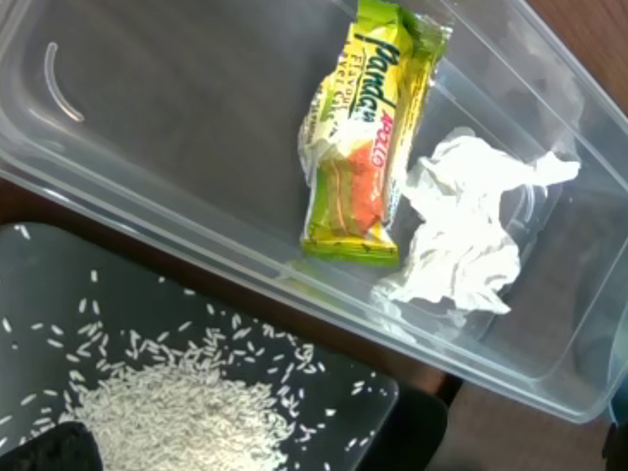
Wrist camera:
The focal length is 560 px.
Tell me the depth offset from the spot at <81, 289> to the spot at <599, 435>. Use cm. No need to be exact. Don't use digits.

twenty-two centimetres

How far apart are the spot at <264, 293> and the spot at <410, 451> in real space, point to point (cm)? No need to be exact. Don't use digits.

seventeen centimetres

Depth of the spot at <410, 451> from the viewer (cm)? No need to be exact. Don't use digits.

thirty-six centimetres

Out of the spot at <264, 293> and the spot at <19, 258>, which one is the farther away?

the spot at <264, 293>

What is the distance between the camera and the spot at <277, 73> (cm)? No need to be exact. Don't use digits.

twenty-seven centimetres

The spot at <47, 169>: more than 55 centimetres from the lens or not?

no

